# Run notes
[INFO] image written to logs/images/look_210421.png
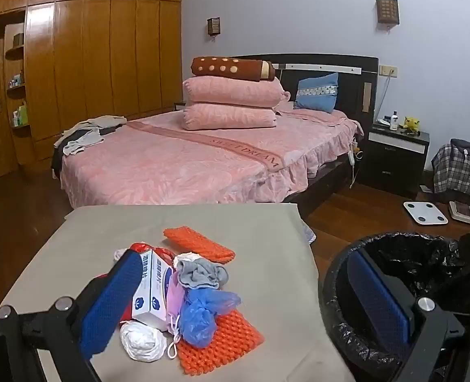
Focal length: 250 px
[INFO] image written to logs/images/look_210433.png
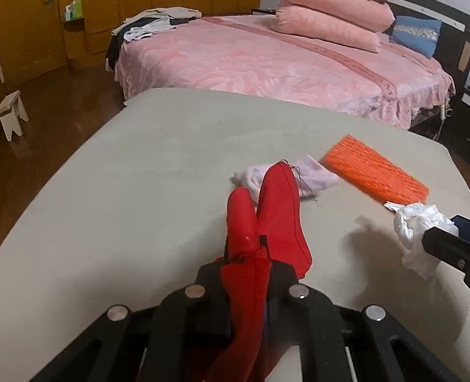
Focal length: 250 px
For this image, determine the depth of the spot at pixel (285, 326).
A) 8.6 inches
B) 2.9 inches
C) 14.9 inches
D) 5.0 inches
B
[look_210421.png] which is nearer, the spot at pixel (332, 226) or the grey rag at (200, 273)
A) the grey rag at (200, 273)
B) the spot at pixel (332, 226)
A
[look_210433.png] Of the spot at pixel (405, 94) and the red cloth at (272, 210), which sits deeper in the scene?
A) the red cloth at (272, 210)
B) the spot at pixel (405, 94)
B
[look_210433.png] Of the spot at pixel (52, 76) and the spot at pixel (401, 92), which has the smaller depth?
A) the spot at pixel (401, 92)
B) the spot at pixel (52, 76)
A
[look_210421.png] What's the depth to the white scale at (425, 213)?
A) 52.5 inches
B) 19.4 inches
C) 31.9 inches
A
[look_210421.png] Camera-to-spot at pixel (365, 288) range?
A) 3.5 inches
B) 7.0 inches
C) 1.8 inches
A
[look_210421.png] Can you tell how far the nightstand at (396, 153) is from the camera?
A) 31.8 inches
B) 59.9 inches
B
